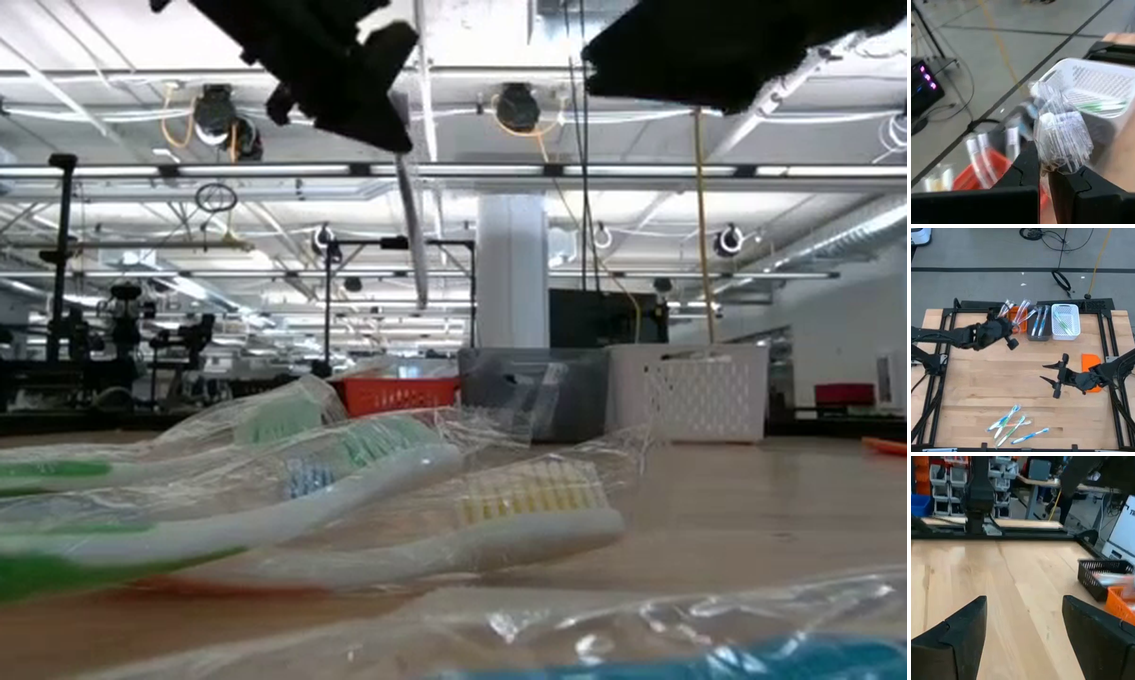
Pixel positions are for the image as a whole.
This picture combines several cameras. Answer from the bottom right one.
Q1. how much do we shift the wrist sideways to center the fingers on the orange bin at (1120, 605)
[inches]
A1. Just about 8.2 inches right.

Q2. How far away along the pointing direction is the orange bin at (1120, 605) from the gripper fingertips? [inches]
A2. The orange bin at (1120, 605): 9.2 inches.

